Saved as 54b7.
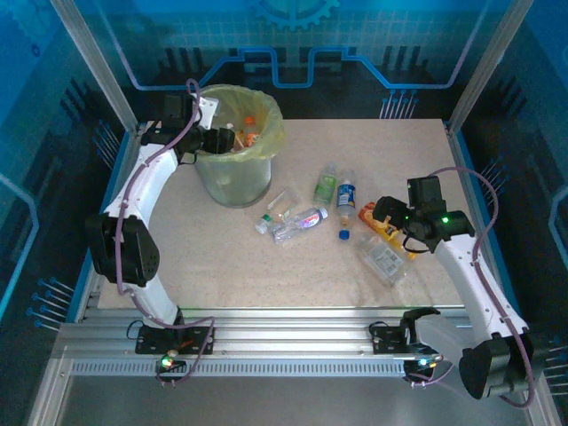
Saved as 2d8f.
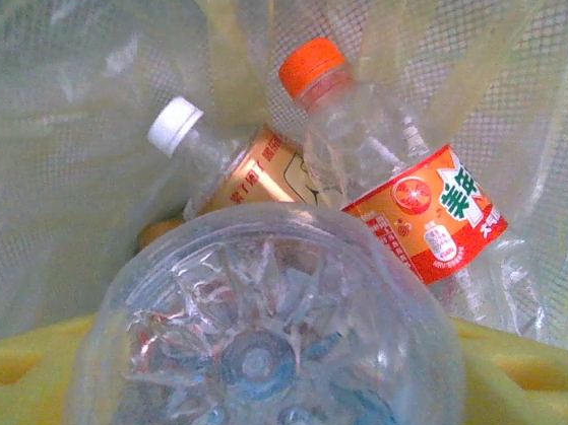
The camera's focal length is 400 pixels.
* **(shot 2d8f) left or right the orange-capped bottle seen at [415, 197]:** right
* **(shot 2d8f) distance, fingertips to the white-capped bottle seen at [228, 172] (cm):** 10
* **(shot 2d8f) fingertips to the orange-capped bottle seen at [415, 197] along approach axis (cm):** 6
